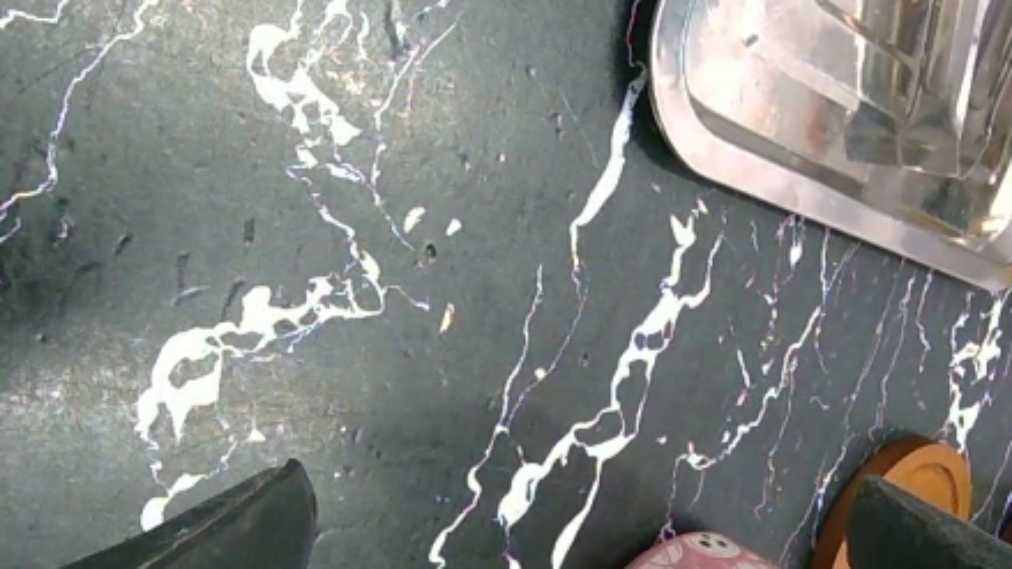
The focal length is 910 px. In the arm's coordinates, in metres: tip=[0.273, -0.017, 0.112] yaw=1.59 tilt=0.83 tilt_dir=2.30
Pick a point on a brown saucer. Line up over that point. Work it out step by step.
Brown saucer: at (927, 468)
Spot straight below the gripper: (327, 338)
Error right in the picture ~ 0.266 m
Error up in the picture ~ -0.115 m
Picture right, in the arm's axes = (cos(yaw), sin(yaw)) = (cos(1.59), sin(1.59)) = (-0.019, 1.000)
Picture up, in the arm's axes = (-sin(yaw), cos(yaw)) = (-1.000, -0.019)
Move = error right * picture right + error up * picture up = 0.266 * (-0.019, 1.000) + (-0.115) * (-1.000, -0.019) = (0.110, 0.268) m
New position = tip + move = (0.273, -0.017) + (0.110, 0.268) = (0.383, 0.251) m
Distance to move = sqrt(0.110**2 + 0.268**2) = 0.290 m
Lined up before the move (within 0.02 m)? 0.290 >= 0.02, so no
